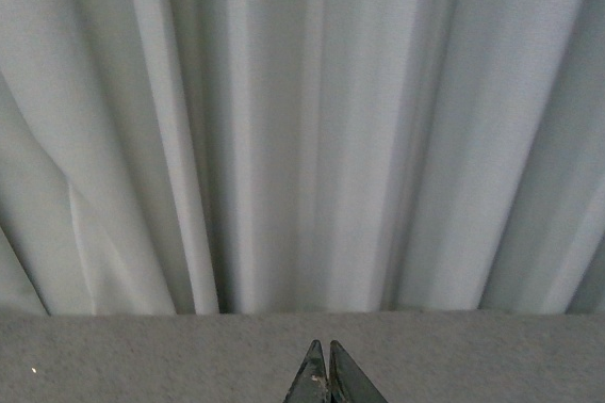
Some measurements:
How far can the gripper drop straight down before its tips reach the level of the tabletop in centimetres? 26.5 centimetres
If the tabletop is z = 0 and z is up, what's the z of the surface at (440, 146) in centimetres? 19.7 centimetres
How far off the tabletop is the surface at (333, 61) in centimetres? 28.3 centimetres
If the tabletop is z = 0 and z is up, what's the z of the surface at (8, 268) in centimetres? 7.2 centimetres
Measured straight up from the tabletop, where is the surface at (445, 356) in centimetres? 0.0 centimetres
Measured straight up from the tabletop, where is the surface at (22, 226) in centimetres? 11.4 centimetres
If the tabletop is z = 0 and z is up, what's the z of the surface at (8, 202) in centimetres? 14.4 centimetres
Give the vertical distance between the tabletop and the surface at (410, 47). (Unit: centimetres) 30.0 centimetres
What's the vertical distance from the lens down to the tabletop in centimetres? 33.7 centimetres
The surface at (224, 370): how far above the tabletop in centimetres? 0.0 centimetres
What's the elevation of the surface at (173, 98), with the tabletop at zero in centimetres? 25.9 centimetres
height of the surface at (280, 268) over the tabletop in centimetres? 4.5 centimetres
